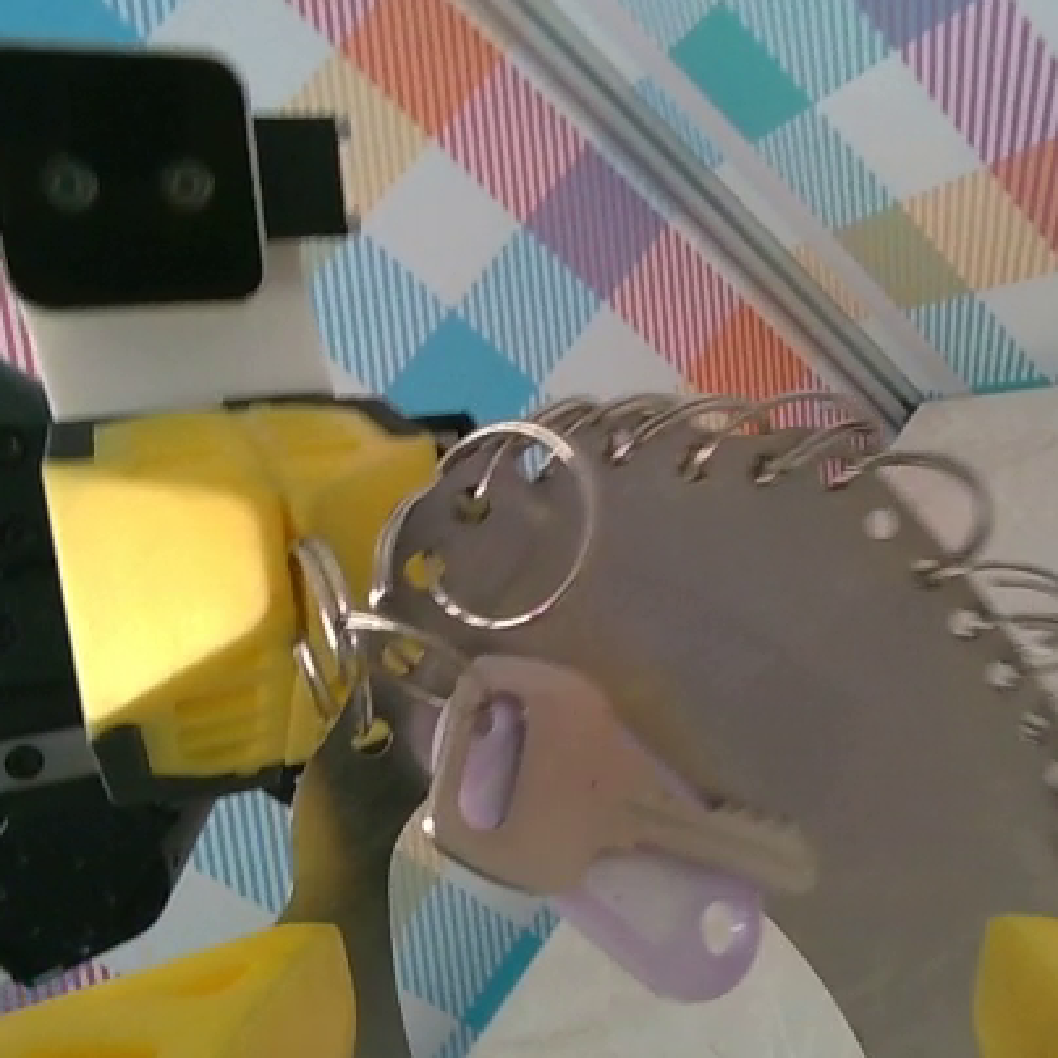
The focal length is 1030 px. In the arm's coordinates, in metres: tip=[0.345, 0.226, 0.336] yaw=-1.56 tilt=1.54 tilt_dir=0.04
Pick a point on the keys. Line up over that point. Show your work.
Keys: pixel (580, 797)
Spot straight below the gripper: below the image
Offset right in the image ≈ -0.011 m
Offset up in the image ≈ 0.031 m
Image right, in the arm's axes = (cos(yaw), sin(yaw)) = (cos(-1.56), sin(-1.56)) = (0.011, -1.000)
Image up, in the arm's axes = (-sin(yaw), cos(yaw)) = (1.000, 0.011)
Move = offset right * image right + offset up * image up = -0.011 * (0.011, -1.000) + 0.031 * (1.000, 0.011) = (0.031, 0.011) m
New position = tip + move = (0.345, 0.226) + (0.031, 0.011) = (0.376, 0.237) m
Distance to move = sqrt(0.031^2 + 0.011^2) = 0.033 m
Lined up before moving (within 0.02 m)? 0.033 >= 0.02, so no
